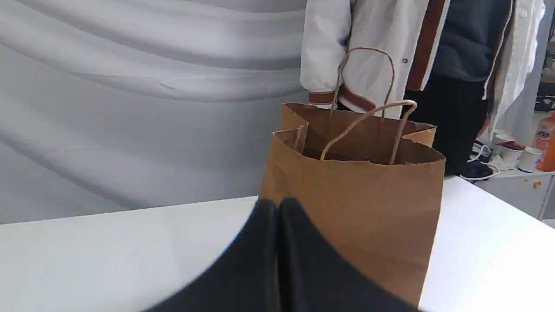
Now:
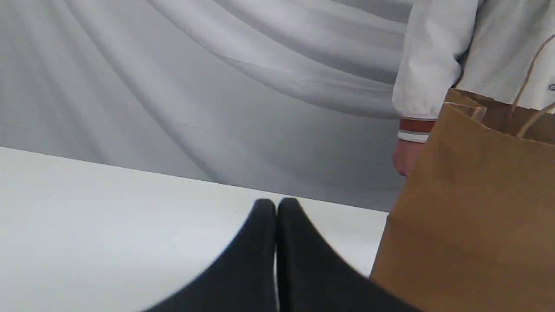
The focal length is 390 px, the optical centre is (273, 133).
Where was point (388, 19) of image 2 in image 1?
[239, 11]
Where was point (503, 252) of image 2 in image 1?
[334, 236]
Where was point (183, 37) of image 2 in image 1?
[30, 62]
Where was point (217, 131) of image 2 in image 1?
[95, 148]
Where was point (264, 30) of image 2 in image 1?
[119, 40]
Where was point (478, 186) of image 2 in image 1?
[306, 195]
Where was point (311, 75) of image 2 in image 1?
[179, 75]
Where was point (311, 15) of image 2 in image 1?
[165, 18]
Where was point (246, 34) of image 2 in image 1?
[100, 47]
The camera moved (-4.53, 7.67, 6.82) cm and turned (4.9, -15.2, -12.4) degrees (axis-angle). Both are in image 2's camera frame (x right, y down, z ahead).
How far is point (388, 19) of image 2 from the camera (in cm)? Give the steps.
Same point in image 1: (239, 11)
Lens distortion: small
With the camera's turn undone = (239, 11) rotated by (-4.9, 15.2, 12.4) degrees = (366, 51)
Parallax in y = 51 − 19 = 32 px
Pixels from centre = 51 − 133 = -82 px
Depth = (focal length × move down − pixels from centre × move ahead) ÷ parallax = (390 × 7.67 − (-82) × 6.82) ÷ 32 = (2991.3 − (-559.24)) ÷ 32 = 3550.54 ÷ 32 = 111.0 cm
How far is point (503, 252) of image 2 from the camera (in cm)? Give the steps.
Same point in image 1: (334, 236)
Lens distortion: small
With the camera's turn undone = (334, 236) rotated by (-4.9, 15.2, 12.4) degrees = (419, 306)
Parallax in x = 419 − 503 = -84 px
Pixels from centre = 419 − 273 = 146 px
Depth = (focal length × move right − pixels from centre × move ahead) ÷ parallax = (390 × (-4.53) − 146 × 6.82) ÷ (-84) = (-1766.7 − 995.72) ÷ (-84) = -2762.42 ÷ (-84) = 32.9 cm
